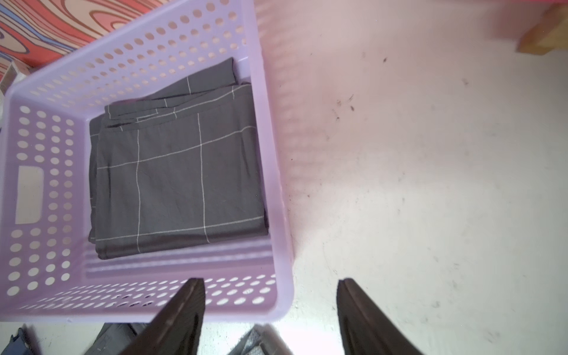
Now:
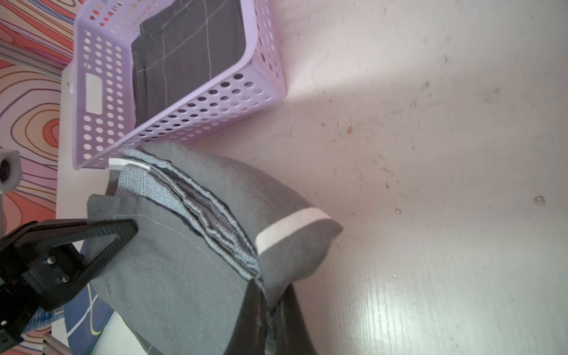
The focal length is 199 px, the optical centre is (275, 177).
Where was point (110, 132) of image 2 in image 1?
[51, 243]
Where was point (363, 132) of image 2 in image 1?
hidden
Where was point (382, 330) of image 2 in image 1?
out of view
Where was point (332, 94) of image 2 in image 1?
[345, 278]
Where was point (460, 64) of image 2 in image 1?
[467, 291]
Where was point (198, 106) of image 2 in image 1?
hidden
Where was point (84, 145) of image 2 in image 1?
[9, 276]
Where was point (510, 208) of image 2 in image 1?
out of view
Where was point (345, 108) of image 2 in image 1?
hidden
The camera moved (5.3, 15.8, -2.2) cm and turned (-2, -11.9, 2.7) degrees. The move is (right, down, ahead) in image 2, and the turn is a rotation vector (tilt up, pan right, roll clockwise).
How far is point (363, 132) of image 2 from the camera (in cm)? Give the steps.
Same point in image 1: hidden, so can't triangulate
Estimated depth ≈ 18.3 cm
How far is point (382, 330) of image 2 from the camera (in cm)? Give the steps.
Same point in image 1: out of view, so can't triangulate
Estimated depth ≈ 16.4 cm
